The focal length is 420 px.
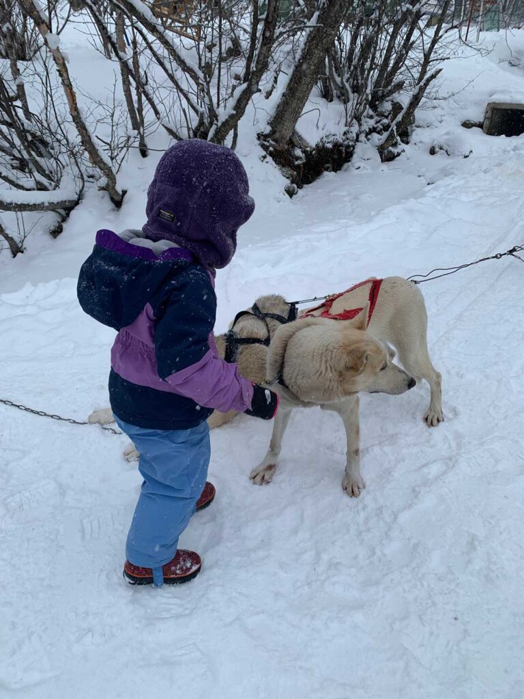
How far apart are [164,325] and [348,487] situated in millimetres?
1786

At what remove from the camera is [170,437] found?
1947mm

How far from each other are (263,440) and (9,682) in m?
1.96

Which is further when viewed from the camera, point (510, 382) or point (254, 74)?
point (254, 74)

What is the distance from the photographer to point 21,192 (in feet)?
20.0

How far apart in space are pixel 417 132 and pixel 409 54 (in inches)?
73.3

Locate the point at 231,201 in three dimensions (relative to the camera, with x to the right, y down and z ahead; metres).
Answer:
(-0.12, -0.60, 1.67)

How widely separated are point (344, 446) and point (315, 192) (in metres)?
7.07

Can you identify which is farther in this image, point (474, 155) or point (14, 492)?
point (474, 155)

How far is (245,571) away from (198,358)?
139 cm

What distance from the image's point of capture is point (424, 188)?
26.4 ft

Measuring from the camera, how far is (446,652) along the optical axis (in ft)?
6.25

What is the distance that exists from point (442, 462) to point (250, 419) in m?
1.48

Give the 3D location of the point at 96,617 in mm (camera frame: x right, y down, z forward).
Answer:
(-827, 1338, 2074)

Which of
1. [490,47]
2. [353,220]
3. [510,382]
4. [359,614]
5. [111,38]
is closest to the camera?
[359,614]

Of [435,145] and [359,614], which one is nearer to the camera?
[359,614]

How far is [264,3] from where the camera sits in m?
7.42

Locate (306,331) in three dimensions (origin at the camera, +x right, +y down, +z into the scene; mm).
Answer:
(273, -110, 2531)

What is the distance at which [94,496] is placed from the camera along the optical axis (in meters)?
2.72

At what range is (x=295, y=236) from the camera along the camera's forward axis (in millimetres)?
6383

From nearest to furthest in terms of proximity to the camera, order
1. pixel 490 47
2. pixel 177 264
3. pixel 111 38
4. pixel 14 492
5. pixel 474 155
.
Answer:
1. pixel 177 264
2. pixel 14 492
3. pixel 111 38
4. pixel 474 155
5. pixel 490 47

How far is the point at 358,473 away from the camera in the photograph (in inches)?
108

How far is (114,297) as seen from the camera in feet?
5.13
